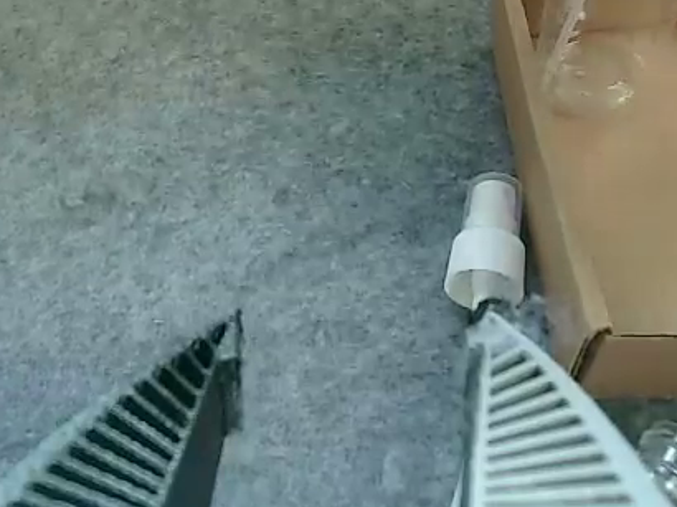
What's the depth of the surface at (119,61) in this frame in centimetres? Reply in plain English.

About 31.1 cm.

Depth of the surface at (360,250) from the viewer in centimetres? Reply in plain English.

The camera is 25.2 cm from the surface at (360,250).

Assess if the surface at (103,284) is at a larger distance from the camera than the surface at (542,504).

Yes

I'd like the distance from the camera to the surface at (124,58). In centimetres, please. Reply in plain English.

Somewhere near 31.2 cm.

depth from camera for the surface at (570,403)
In centimetres, please. Reply in plain English.

10.2 cm.

Looking at this photo, what's the depth of the surface at (364,142) in centimetres? Reply in plain English.

Estimated at 27.7 cm.

